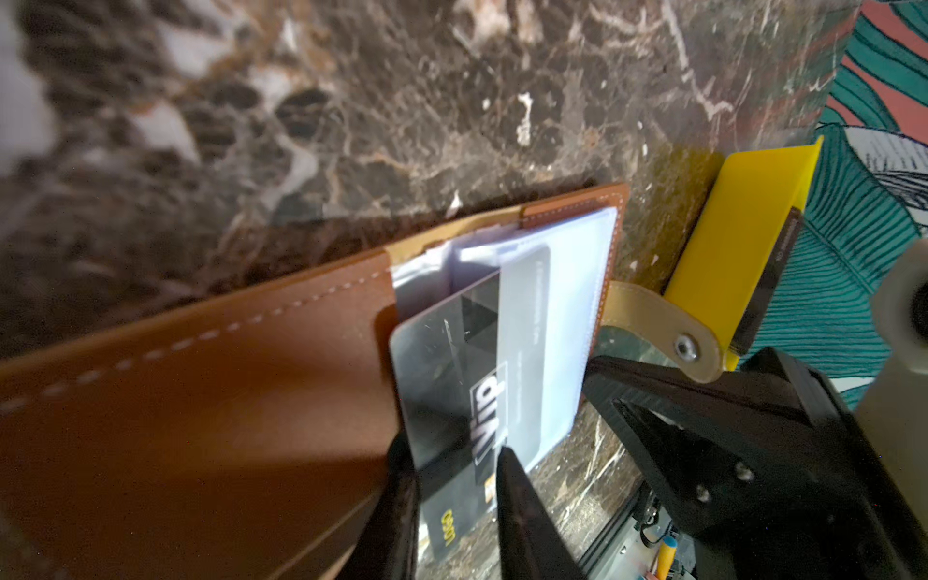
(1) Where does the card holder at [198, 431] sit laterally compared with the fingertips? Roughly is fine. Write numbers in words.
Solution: Left: four centimetres.
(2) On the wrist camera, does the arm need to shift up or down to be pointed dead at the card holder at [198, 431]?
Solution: Up.
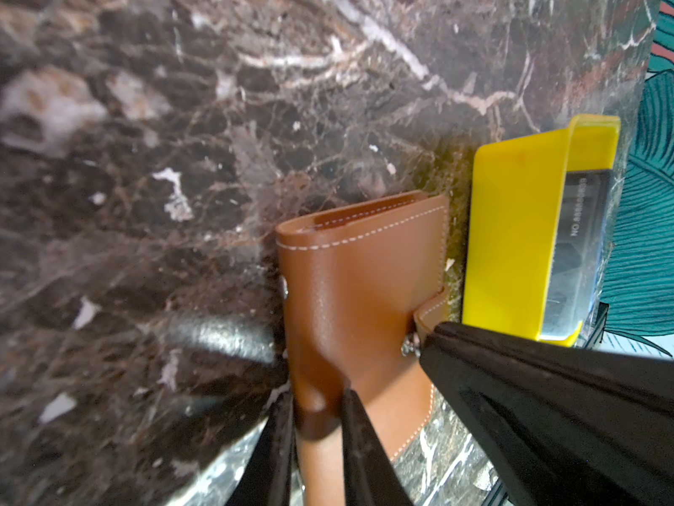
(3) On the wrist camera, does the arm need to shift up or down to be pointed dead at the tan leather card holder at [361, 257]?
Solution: Up.
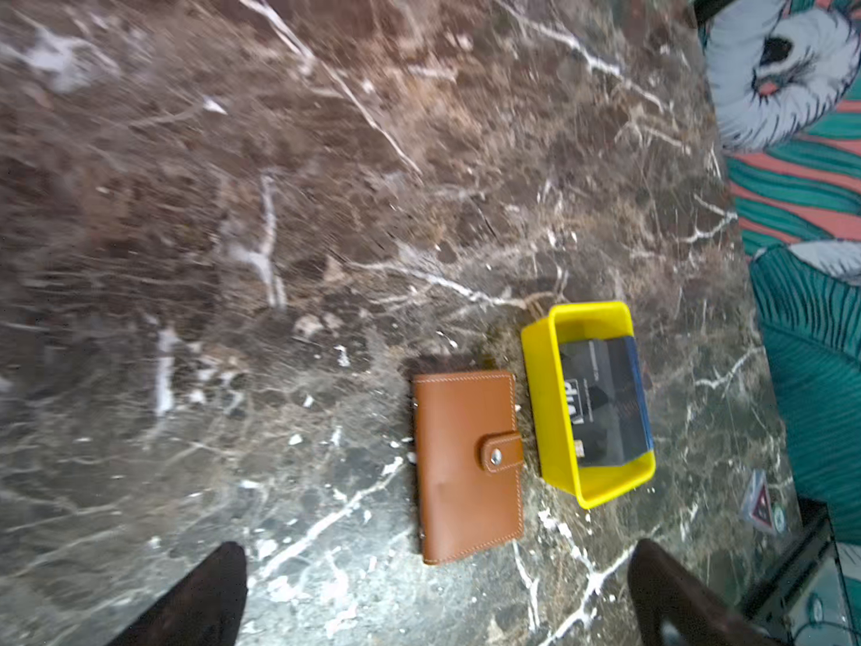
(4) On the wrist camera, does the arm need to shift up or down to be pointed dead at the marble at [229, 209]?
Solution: Up.
